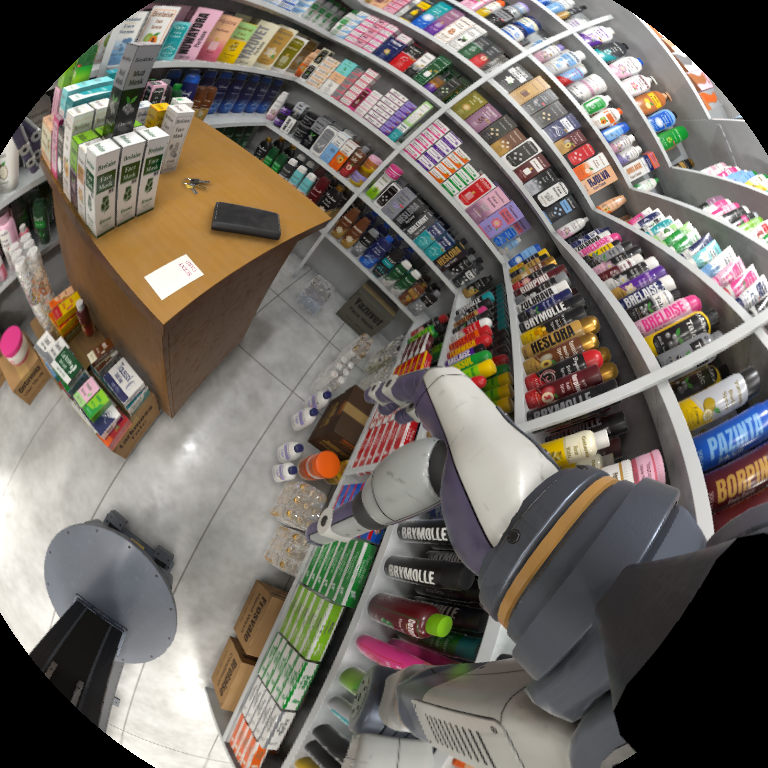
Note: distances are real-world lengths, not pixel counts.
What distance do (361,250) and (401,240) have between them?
23.2 centimetres

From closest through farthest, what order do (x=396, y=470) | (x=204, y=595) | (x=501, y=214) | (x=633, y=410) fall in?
(x=396, y=470), (x=633, y=410), (x=204, y=595), (x=501, y=214)

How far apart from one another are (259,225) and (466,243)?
1.05m

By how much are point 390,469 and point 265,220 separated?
576mm

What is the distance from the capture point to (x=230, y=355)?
3.534 ft

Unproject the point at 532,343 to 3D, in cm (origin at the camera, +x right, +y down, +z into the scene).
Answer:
(37.1, -10.1, 59.8)

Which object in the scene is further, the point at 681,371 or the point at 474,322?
the point at 474,322

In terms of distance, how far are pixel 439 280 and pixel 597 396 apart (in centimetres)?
121.5

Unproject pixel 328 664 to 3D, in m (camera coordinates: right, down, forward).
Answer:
(-0.162, 0.821, 0.467)

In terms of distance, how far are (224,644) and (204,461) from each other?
0.78 m

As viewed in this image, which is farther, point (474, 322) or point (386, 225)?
point (386, 225)

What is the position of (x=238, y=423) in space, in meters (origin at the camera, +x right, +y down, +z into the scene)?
(-0.608, 0.165, 1.006)

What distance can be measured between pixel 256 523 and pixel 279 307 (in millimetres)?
1072

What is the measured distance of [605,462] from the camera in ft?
1.17

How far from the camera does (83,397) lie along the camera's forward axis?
1.247 ft

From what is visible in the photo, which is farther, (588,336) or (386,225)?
(386,225)

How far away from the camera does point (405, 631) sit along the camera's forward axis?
1.072 feet

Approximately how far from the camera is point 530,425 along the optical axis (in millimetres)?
435

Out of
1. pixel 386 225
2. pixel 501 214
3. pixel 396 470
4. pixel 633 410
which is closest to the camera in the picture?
pixel 396 470

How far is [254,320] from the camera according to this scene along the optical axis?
1.22 metres

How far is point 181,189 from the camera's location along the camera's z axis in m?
0.35

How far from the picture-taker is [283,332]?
1310 millimetres

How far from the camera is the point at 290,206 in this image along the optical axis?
557 millimetres
